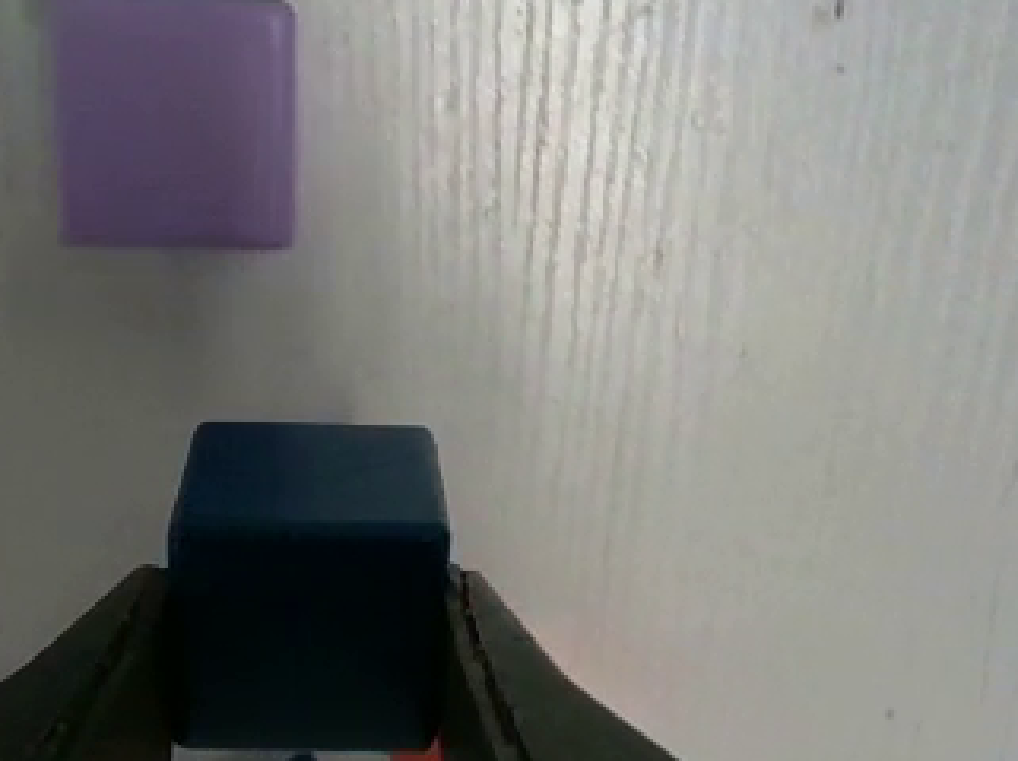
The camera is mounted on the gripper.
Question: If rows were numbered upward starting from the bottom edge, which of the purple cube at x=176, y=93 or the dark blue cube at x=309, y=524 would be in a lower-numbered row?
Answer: the dark blue cube

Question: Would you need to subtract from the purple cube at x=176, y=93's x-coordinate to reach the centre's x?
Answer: no

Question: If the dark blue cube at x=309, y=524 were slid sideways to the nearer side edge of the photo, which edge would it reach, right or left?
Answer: left

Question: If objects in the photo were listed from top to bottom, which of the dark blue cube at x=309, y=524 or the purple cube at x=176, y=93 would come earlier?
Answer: the purple cube

